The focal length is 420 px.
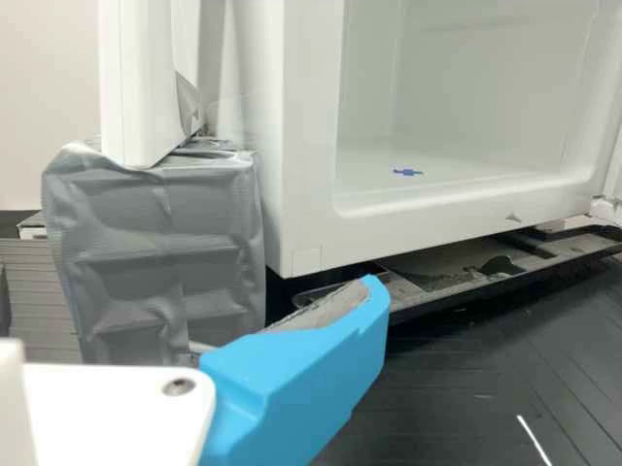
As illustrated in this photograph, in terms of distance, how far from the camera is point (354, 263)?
277mm

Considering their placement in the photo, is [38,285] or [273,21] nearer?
[273,21]

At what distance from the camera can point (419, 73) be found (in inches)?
20.68

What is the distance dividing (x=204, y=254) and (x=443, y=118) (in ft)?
1.249

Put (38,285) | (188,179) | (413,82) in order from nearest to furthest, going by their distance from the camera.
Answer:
(188,179) → (38,285) → (413,82)

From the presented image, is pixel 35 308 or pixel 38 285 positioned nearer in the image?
pixel 35 308

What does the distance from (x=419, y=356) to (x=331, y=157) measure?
12.3 cm

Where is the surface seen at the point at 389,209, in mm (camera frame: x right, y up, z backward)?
(48, 15, -269)

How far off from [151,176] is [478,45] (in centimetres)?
38.9

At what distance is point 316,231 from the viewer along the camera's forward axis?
24.2cm

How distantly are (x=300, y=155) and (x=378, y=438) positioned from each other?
141 mm

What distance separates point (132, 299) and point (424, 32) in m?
0.467

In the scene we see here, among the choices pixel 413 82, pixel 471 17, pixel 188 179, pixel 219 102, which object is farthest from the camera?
pixel 413 82

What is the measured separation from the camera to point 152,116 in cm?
18.3

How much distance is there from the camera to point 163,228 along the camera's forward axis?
0.195m

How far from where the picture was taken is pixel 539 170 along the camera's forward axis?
388 millimetres

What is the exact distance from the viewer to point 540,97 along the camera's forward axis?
1.267ft

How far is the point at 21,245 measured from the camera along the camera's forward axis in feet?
1.307

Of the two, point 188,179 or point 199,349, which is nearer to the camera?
point 188,179

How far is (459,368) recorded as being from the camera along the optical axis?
0.764ft

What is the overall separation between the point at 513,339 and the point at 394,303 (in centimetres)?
8.2

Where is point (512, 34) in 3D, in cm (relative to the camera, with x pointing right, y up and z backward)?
(18.7, 18.8, -40.5)

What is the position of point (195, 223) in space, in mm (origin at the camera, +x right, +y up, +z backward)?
(-56, 4, -199)
